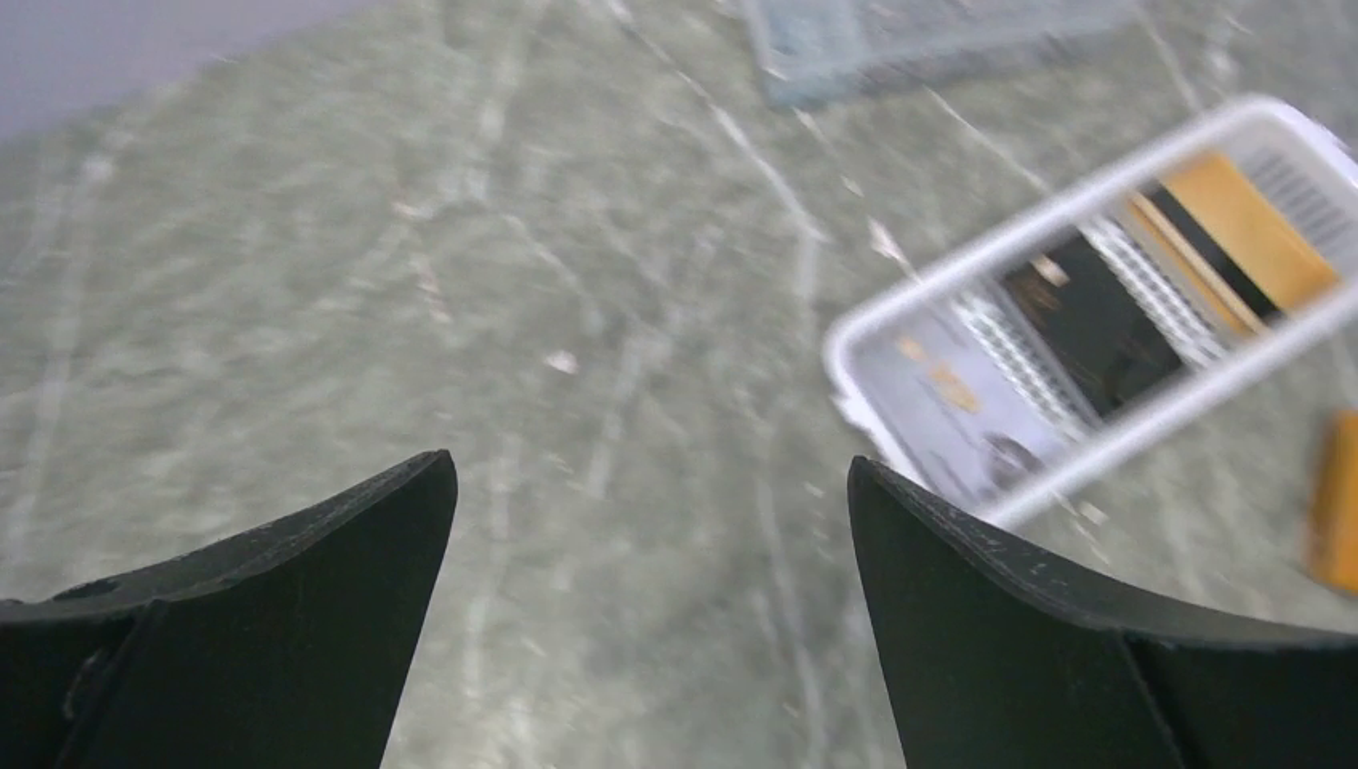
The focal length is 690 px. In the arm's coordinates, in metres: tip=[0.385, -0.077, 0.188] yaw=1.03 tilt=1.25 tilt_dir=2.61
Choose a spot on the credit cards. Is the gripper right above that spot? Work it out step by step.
Credit cards: pixel (1107, 319)
Where the gripper would land: (676, 563)
Gap right in the picture ~ 0.207 m
Gap up in the picture ~ 0.112 m
Picture right, in the arm's axes = (cos(yaw), sin(yaw)) = (cos(1.03), sin(1.03)) = (0.515, 0.857)
Picture up, in the arm's axes = (-sin(yaw), cos(yaw)) = (-0.857, 0.515)
Move = gap right * picture right + gap up * picture up = 0.207 * (0.515, 0.857) + 0.112 * (-0.857, 0.515) = (0.011, 0.235) m
New position = tip + move = (0.385, -0.077) + (0.011, 0.235) = (0.396, 0.158) m
Distance to move = sqrt(0.011**2 + 0.235**2) = 0.235 m
Lined up (within 0.02 m)? 0.235 >= 0.02, so no
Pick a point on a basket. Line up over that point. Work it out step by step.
Basket: pixel (849, 361)
Where the gripper would land: (676, 563)
Gap right in the picture ~ 0.079 m
Gap up in the picture ~ 0.086 m
Picture right, in the arm's axes = (cos(yaw), sin(yaw)) = (cos(1.03), sin(1.03)) = (0.515, 0.857)
Picture up, in the arm's axes = (-sin(yaw), cos(yaw)) = (-0.857, 0.515)
Move = gap right * picture right + gap up * picture up = 0.079 * (0.515, 0.857) + 0.086 * (-0.857, 0.515) = (-0.033, 0.112) m
New position = tip + move = (0.385, -0.077) + (-0.033, 0.112) = (0.352, 0.035) m
Distance to move = sqrt((-0.033)**2 + 0.112**2) = 0.117 m
Lined up before moving (within 0.02 m)? 0.117 >= 0.02, so no
